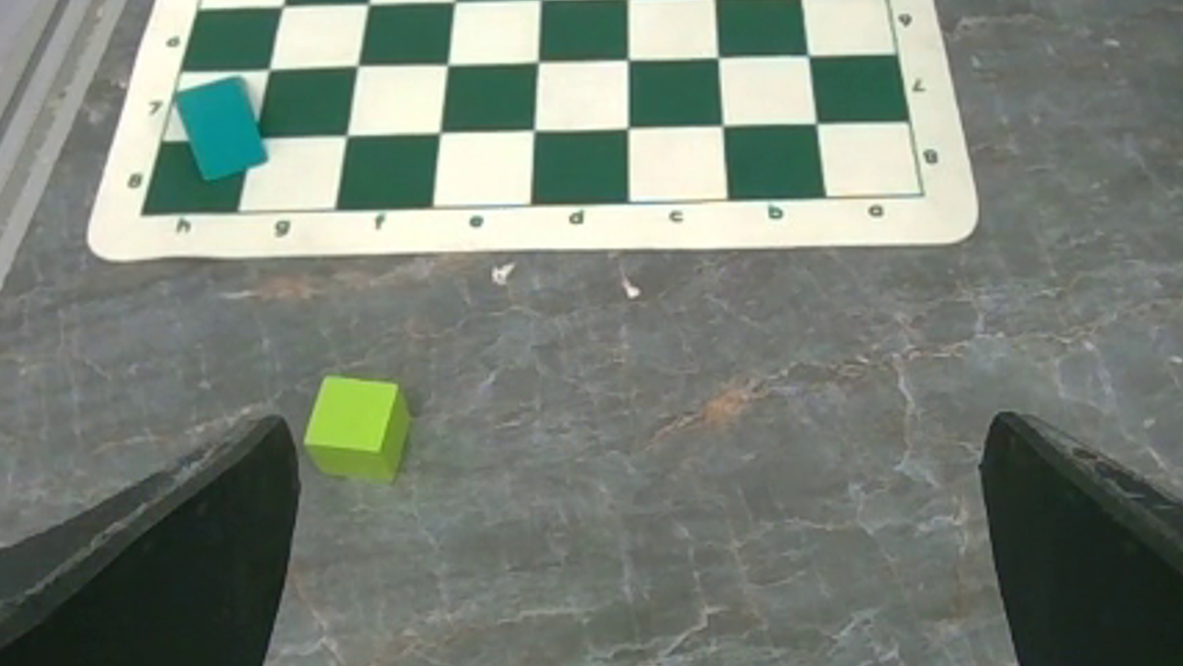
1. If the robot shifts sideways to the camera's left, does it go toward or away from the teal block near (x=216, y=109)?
Toward
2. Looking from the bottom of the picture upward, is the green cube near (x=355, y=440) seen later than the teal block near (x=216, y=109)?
No
